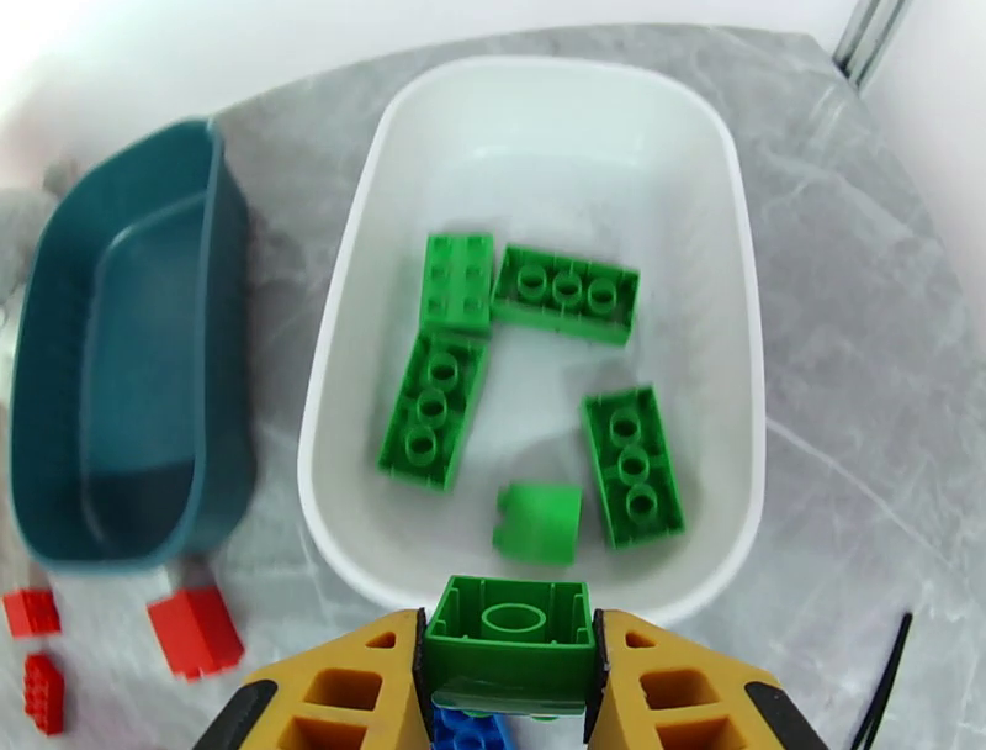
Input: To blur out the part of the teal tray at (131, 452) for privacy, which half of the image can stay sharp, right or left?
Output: Right.
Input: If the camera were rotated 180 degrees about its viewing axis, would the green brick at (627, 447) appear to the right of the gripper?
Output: No.
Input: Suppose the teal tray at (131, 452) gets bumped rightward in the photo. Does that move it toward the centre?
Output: Yes.
